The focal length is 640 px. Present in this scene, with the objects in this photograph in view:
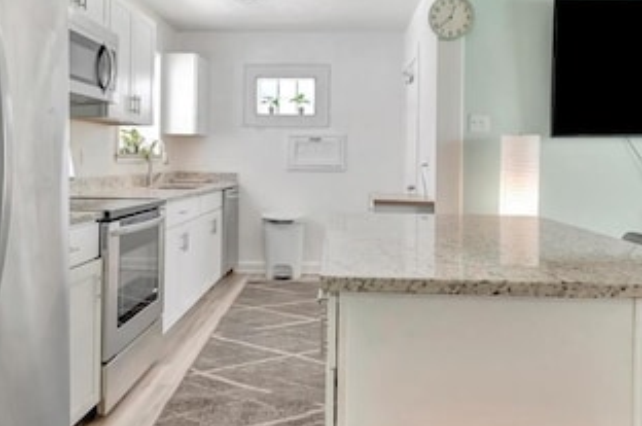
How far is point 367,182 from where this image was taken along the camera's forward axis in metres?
6.15

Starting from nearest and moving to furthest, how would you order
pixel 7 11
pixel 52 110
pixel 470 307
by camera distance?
pixel 470 307, pixel 7 11, pixel 52 110

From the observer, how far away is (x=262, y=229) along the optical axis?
20.2 ft

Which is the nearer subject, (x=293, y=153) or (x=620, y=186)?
(x=620, y=186)

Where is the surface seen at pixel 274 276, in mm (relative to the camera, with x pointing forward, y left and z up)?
(5934, 425, -565)

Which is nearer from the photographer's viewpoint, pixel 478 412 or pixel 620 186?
pixel 478 412

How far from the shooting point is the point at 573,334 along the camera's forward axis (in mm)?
1226

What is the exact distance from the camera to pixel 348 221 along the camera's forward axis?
6.66 feet

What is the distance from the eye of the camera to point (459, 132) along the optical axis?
12.8 feet

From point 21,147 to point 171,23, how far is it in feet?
14.6

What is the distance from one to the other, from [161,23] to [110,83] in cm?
251

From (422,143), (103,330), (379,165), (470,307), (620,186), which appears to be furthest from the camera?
(379,165)

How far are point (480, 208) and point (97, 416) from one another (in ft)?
7.89

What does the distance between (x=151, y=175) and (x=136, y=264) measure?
2.27 metres

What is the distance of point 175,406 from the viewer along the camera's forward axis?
2.99 metres

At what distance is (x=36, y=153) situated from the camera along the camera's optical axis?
1.68 metres

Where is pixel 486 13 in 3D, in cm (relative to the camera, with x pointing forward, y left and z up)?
(385, -102, 123)

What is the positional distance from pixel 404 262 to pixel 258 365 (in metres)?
2.43

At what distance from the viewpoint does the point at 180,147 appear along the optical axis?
20.1ft

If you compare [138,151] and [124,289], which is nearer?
[124,289]

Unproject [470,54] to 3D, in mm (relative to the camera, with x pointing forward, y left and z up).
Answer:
(3878, -917, 980)

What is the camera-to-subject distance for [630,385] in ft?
4.03

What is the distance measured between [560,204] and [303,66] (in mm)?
2988
